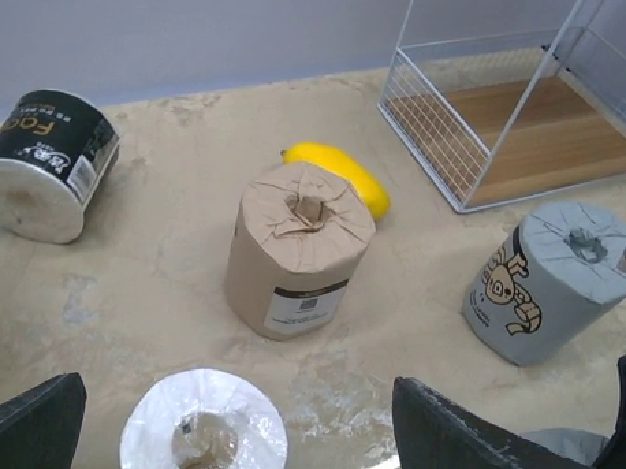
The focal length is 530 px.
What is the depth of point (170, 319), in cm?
47.8
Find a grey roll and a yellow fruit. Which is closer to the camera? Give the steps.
Grey roll: at (552, 278), depth ≈ 41.0 cm
Yellow fruit: at (368, 182), depth ≈ 53.5 cm
Comparison: 41.0 < 53.5
Answer: grey roll
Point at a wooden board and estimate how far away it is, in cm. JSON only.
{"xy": [559, 146], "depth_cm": 66.5}
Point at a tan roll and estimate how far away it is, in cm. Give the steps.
Location: (304, 223)
Edge pixels: (253, 327), (328, 173)
Size in the image = √((328 - 253)² + (327 - 173)²) = 171 px
True size ≈ 14.6 cm
Distance from the camera = focal length · true size / size in the image = 530 · 14.6 / 171 = 45.3 cm
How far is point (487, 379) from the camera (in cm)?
48.0
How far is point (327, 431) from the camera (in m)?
0.436
